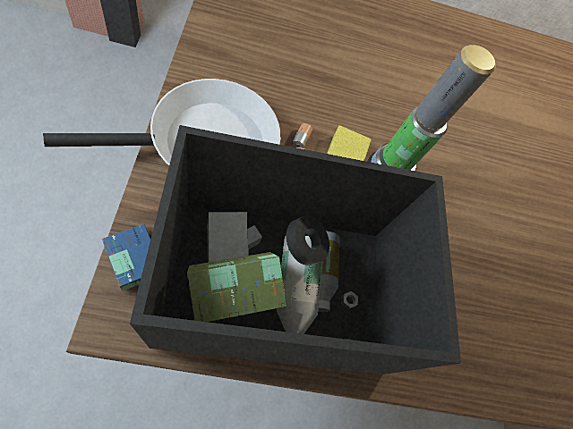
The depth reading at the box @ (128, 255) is 63.8cm.
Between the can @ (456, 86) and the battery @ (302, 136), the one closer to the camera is the can.
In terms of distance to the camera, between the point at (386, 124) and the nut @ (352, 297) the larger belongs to the point at (386, 124).
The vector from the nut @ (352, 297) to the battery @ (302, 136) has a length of 33.1cm.
